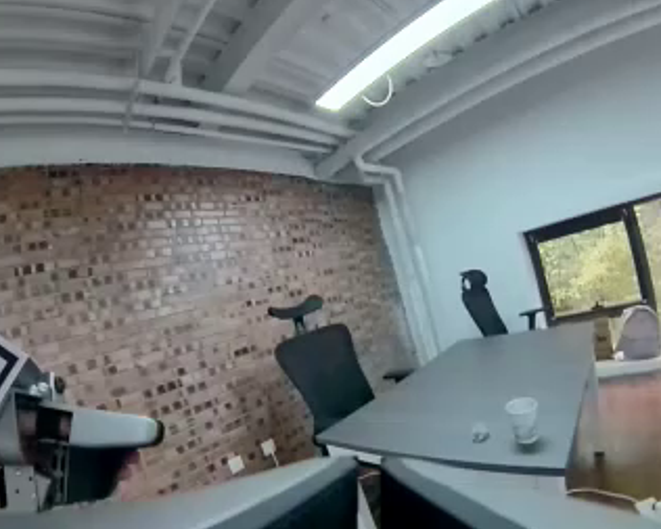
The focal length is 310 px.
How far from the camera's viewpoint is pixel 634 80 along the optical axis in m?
1.651

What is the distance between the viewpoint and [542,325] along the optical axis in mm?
2431

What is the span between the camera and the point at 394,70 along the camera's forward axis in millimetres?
2514

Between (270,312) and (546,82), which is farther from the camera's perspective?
(546,82)

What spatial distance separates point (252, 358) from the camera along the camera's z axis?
80.83 inches

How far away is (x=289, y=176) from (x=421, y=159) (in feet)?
4.349

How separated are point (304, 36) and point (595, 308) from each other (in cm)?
313.8

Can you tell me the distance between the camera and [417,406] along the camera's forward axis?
102.7 centimetres

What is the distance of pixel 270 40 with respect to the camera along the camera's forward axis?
5.220ft

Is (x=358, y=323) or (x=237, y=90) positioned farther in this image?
(x=358, y=323)

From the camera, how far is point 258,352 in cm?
209.4

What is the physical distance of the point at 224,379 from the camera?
6.198ft

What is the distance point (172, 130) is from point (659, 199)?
3592 millimetres

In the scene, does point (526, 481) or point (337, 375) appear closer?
point (526, 481)

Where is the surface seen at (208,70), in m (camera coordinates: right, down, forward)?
(-0.875, -1.366, 2.037)

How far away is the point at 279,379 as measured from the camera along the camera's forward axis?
2.127 m

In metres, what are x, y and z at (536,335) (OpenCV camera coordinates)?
(1.059, 0.353, 1.389)

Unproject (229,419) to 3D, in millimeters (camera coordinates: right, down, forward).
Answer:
(-657, 950, 1815)

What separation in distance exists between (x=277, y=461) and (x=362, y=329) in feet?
4.403

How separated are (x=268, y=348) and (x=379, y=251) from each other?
64.41 inches

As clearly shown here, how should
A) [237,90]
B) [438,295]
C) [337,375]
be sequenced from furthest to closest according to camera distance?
[438,295], [237,90], [337,375]

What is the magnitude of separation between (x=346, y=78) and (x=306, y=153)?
4.436 feet

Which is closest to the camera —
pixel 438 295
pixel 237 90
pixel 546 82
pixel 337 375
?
pixel 337 375
